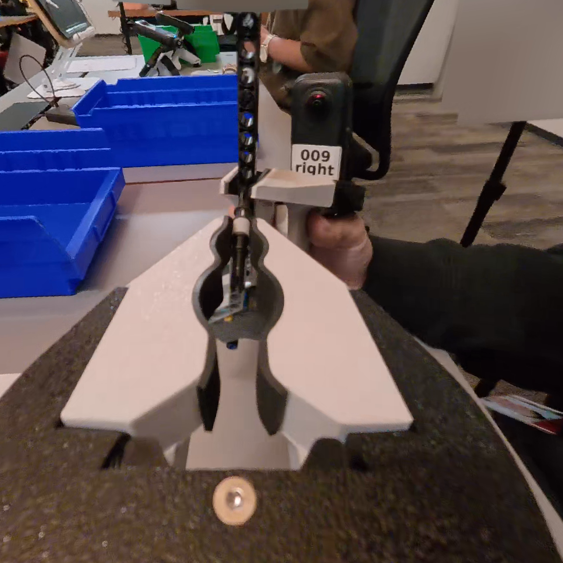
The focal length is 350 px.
the long black Lego beam at [247, 93] distance to camera ... 129 millimetres
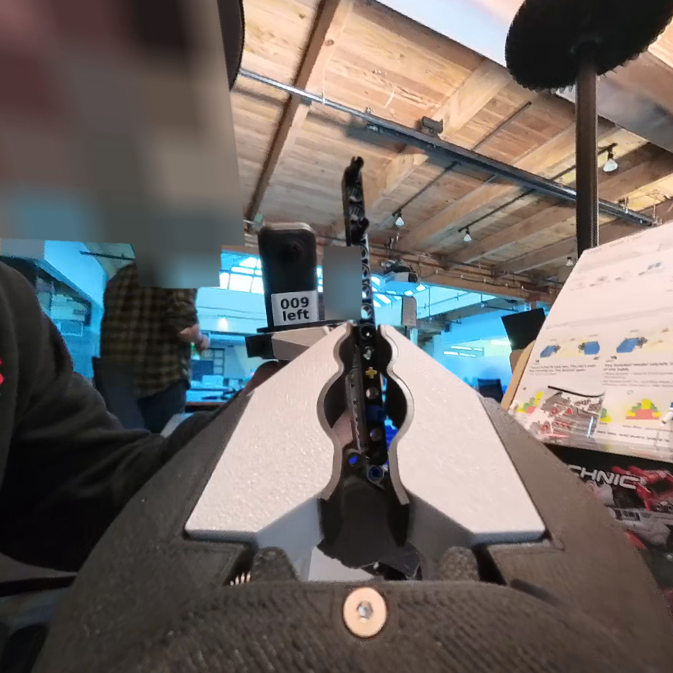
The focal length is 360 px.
the spot at pixel [500, 158] distance to camera ... 4020 millimetres
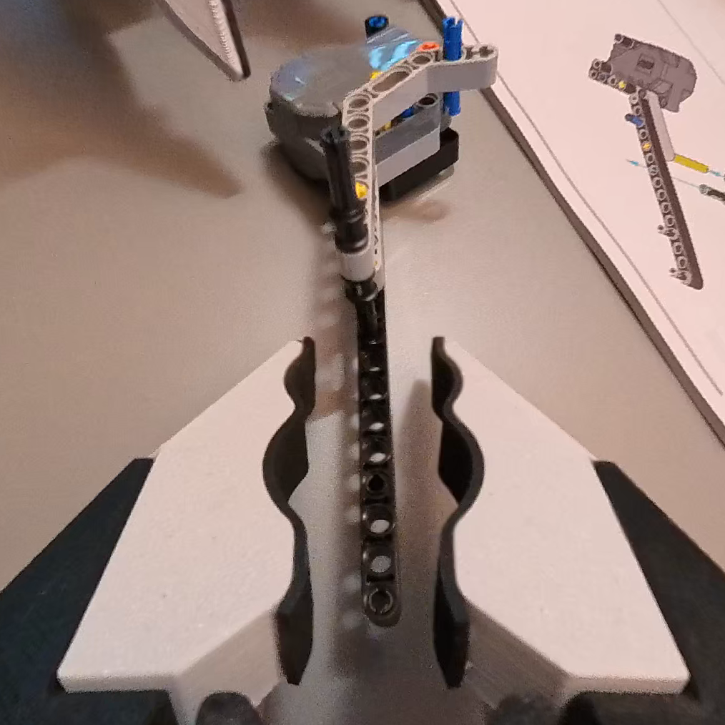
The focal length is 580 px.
the spot at pixel [72, 126] distance to camera ... 188 millimetres
